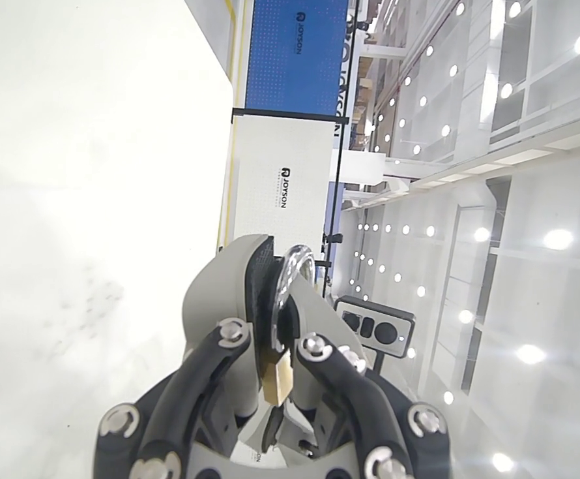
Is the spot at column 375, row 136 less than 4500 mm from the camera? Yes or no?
No.
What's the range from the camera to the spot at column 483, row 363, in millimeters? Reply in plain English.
The spot at column 483, row 363 is at a depth of 6713 mm.
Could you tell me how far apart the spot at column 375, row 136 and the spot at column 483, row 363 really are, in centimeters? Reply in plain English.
A straight line from the spot at column 375, row 136 to the spot at column 483, row 363 would be 646.8 cm long.
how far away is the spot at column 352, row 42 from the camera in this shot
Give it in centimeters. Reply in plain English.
The estimated depth of the spot at column 352, row 42 from the camera is 305.3 cm.
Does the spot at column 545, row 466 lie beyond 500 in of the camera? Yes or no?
No.
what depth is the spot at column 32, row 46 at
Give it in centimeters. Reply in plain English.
Measured from the camera, the spot at column 32, row 46 is 19.1 cm away.
